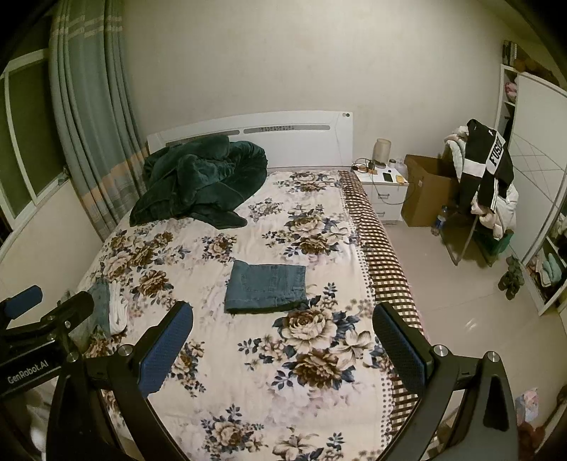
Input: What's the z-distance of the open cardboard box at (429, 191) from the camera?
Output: 146.9 cm
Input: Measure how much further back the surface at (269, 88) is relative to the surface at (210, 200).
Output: 18.8 cm
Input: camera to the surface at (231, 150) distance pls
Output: 147.1 cm
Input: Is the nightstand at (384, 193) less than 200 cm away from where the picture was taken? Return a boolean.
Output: true
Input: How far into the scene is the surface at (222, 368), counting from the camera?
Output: 60.3 cm
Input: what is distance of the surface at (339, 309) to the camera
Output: 74.7 cm
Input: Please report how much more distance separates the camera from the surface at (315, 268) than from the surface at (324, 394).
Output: 38.4 cm
